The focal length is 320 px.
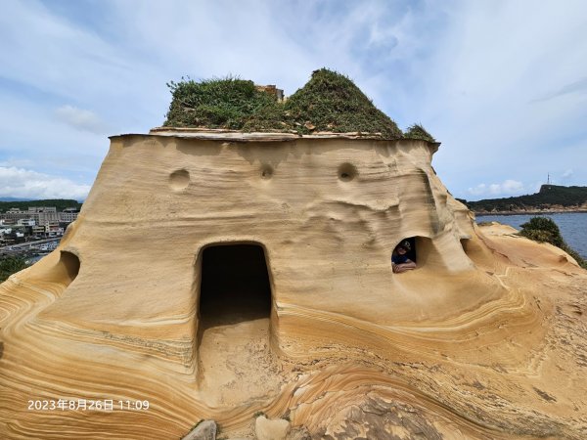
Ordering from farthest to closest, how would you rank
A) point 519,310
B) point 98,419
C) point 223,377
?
point 519,310 > point 223,377 > point 98,419

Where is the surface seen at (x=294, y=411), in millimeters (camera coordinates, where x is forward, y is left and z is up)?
(4273, -20, -2588)

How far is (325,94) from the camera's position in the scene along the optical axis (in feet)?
30.0

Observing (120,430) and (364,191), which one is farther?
(364,191)

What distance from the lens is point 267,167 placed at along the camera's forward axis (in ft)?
18.2

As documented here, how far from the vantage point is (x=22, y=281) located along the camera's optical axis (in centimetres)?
555

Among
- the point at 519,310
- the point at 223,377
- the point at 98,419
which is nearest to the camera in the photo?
the point at 98,419

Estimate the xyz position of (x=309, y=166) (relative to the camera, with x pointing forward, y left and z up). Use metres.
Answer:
(5.59, -0.29, 0.94)

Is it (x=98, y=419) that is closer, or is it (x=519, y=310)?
(x=98, y=419)

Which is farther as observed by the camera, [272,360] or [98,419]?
[272,360]

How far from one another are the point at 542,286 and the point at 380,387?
6345 mm

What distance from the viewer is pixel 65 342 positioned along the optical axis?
446cm

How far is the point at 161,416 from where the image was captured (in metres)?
4.25

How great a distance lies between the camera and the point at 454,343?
572cm

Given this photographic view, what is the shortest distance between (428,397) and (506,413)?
1.12m

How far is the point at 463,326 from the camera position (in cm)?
596

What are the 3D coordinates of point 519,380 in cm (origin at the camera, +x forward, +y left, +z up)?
(521, -372, -266)

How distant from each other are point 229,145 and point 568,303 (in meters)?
8.49

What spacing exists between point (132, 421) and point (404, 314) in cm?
455

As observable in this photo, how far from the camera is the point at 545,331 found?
6422 millimetres

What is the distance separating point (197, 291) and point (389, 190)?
396 cm

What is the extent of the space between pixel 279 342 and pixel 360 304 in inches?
61.4

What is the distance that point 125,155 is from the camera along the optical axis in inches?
207
